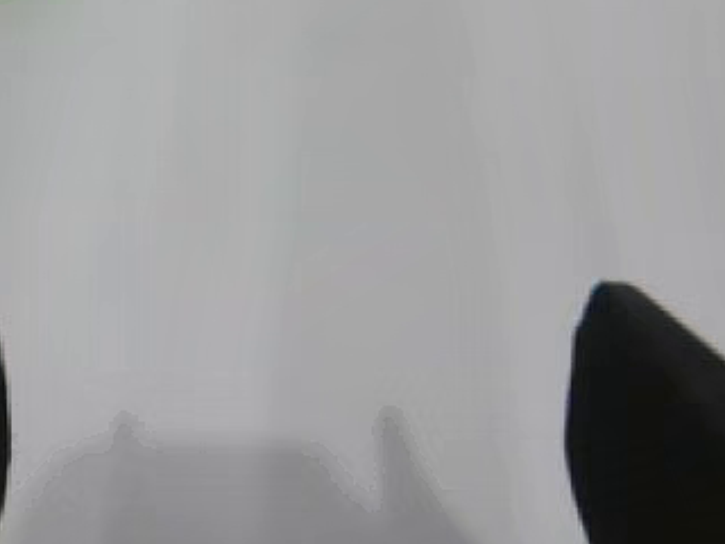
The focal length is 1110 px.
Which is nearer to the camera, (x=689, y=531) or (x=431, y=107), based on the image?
(x=689, y=531)

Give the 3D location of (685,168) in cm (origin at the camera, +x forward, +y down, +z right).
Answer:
(30.2, -2.8, 8.6)

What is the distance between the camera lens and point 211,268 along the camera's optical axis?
0.280m

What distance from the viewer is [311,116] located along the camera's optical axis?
30.5 centimetres

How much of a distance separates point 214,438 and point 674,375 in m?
0.173

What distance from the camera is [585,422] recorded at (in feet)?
0.391

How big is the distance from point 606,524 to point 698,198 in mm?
198

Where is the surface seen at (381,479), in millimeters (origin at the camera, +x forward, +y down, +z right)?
(256, 46, 4)

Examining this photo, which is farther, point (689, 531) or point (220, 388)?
point (220, 388)

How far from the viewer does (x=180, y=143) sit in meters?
0.298

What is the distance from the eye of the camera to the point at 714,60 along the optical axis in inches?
12.63

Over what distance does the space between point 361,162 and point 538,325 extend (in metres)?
0.064

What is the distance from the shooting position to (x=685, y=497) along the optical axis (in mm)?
95

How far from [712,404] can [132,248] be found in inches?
8.13

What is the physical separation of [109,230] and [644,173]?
142mm

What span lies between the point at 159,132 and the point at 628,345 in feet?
0.704

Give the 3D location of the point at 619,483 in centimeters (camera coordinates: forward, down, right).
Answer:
(11.0, 2.0, 2.4)

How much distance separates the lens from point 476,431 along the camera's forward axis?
0.862ft

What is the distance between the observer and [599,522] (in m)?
0.117

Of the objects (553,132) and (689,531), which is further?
(553,132)

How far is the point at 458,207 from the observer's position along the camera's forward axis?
0.293m
